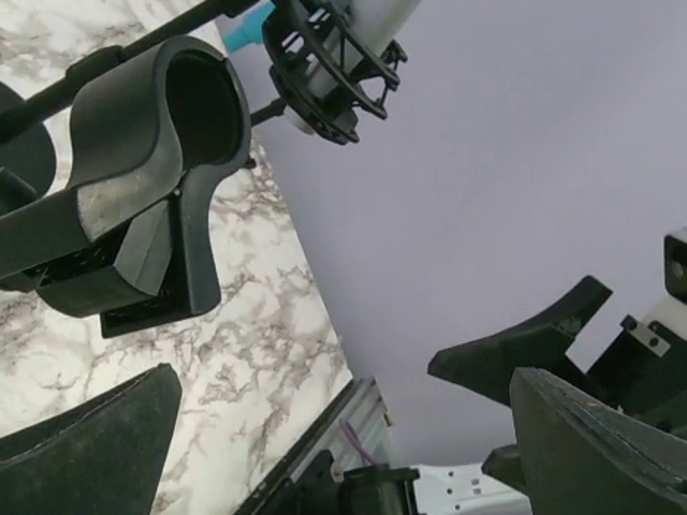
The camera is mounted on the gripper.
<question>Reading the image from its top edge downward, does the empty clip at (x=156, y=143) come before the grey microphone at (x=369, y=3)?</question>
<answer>no</answer>
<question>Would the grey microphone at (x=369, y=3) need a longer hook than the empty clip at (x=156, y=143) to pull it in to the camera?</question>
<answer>yes</answer>
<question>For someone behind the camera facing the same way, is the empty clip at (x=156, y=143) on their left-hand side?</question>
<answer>yes</answer>
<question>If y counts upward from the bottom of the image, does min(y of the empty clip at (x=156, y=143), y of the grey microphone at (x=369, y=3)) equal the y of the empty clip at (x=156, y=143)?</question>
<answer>yes</answer>
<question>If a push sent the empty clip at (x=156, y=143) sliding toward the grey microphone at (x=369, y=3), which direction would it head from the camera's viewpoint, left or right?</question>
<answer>right</answer>
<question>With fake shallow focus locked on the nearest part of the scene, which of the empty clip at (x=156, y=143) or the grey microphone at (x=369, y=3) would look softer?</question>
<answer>the grey microphone</answer>
